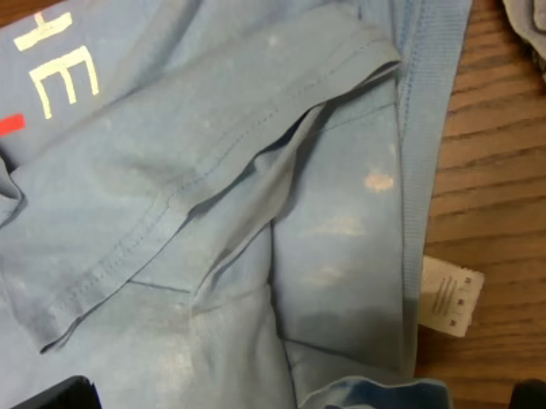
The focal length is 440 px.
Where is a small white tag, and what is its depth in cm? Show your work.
Location: (452, 284)
Edge pixels: (435, 328), (455, 265)
Size in the image = sqrt((455 - 435)**2 + (328 - 265)**2) = 66 px
Physical size ~ 2.6 cm
Depth = focal length * physical size / size in the image = 440 * 2.6 / 66 = 17.3 cm
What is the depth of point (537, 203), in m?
0.16
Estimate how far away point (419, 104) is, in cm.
16.7
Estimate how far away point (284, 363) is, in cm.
16.0
